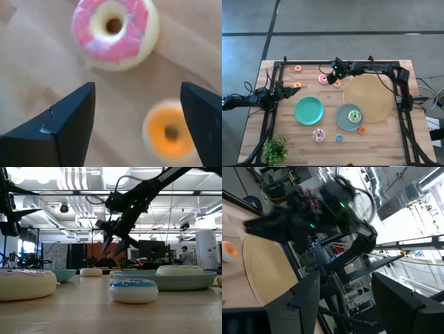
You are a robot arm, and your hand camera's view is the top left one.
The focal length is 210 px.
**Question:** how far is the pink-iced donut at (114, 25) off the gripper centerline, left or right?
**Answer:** 19 millimeters left

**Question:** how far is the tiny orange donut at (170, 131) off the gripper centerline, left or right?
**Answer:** 28 millimeters right

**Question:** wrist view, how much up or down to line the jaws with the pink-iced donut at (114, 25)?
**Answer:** 16 millimeters up

